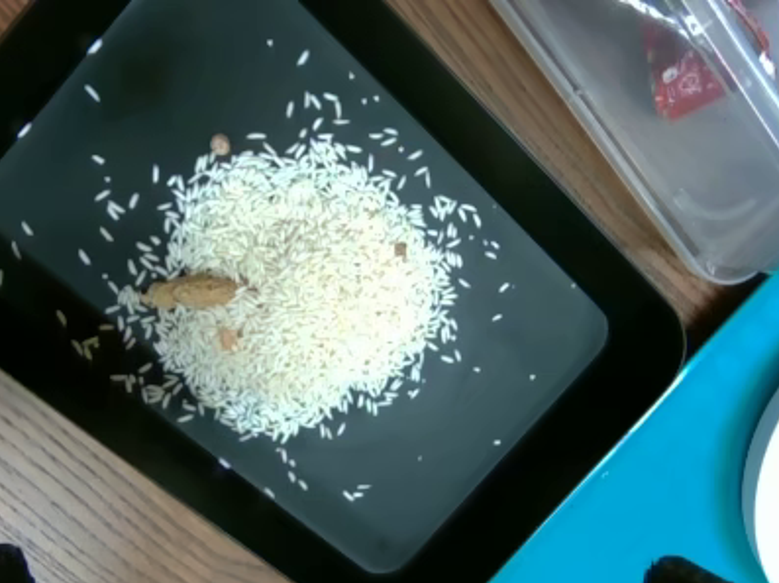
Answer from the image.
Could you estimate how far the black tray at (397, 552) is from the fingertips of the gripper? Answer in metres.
about 0.220 m
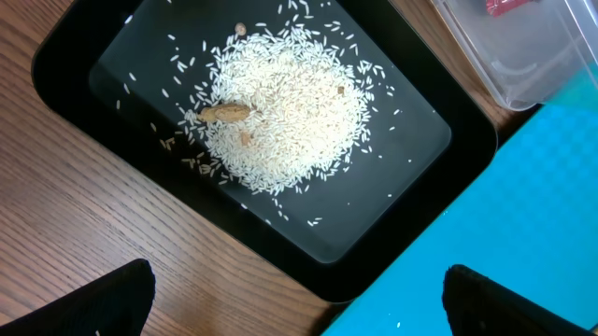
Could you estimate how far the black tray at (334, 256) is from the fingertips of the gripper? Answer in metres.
about 0.190 m
